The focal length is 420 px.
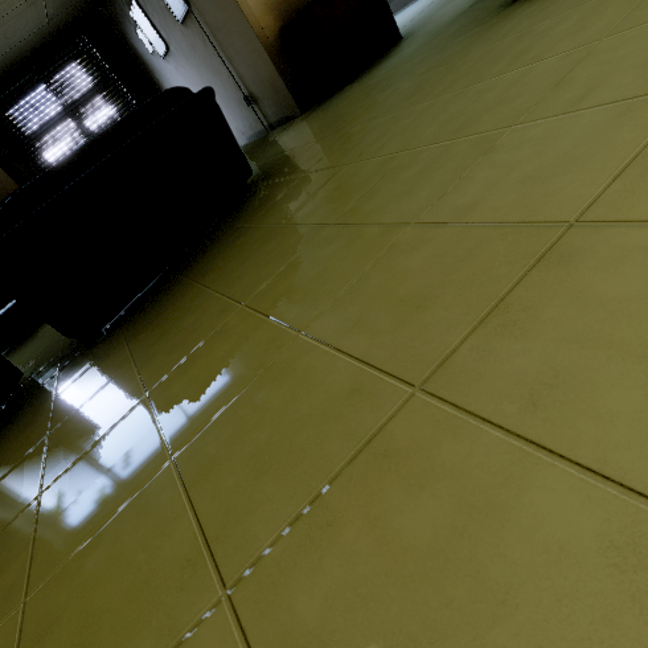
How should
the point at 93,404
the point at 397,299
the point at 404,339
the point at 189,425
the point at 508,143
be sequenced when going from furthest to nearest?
the point at 93,404 > the point at 508,143 > the point at 189,425 > the point at 397,299 > the point at 404,339

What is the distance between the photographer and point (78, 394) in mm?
2038

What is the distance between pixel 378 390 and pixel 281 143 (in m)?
4.14

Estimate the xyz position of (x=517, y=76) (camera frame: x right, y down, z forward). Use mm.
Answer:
(771, -987, 1834)

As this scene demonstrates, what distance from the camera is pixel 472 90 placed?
6.68 ft

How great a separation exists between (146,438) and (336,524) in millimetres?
840

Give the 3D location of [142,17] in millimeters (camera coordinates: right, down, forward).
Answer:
(-2678, -4432, 6378)

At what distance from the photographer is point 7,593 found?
3.47 feet

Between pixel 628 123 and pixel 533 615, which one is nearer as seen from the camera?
pixel 533 615

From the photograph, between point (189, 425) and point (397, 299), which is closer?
point (397, 299)

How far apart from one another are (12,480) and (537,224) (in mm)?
2111

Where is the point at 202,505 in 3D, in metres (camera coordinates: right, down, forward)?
(-0.27, 0.40, 0.89)

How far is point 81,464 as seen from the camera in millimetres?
1405

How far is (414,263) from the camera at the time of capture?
3.85 feet

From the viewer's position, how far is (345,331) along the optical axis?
3.64 ft

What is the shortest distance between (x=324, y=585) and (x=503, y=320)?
566mm

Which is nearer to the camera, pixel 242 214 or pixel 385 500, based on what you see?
pixel 385 500

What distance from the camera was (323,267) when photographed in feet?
4.92

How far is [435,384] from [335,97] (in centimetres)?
456

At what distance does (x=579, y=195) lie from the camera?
1.00 metres

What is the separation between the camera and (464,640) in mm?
472

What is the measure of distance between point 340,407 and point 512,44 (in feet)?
7.25

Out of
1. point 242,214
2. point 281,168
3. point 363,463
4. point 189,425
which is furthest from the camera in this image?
point 281,168
